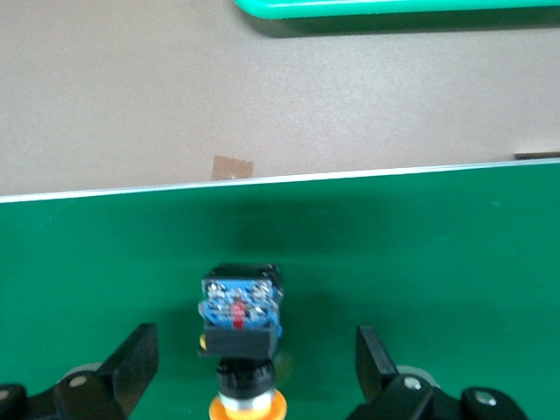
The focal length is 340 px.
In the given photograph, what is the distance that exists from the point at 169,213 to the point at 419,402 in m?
0.138

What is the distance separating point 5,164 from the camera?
26.2 centimetres

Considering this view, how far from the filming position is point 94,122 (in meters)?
0.248

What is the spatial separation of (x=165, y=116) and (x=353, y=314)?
18.3cm

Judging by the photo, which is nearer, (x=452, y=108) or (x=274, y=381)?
(x=274, y=381)

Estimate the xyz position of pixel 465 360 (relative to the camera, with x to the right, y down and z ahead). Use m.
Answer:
(0.094, 0.076, 0.172)

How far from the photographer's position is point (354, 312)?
17.4 cm

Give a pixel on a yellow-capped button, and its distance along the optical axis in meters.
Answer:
(240, 337), 0.141 meters

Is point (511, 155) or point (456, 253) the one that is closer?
point (456, 253)

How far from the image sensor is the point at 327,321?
0.176m

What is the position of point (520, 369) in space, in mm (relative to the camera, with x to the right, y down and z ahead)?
(120, 80, 170)

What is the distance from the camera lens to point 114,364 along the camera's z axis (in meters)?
0.116

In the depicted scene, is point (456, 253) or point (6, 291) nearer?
point (456, 253)

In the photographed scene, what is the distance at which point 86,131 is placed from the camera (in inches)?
9.85

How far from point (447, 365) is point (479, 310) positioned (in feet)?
0.109

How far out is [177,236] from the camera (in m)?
0.178

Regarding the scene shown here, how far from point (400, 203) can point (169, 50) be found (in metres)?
0.187

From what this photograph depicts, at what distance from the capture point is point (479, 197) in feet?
0.522
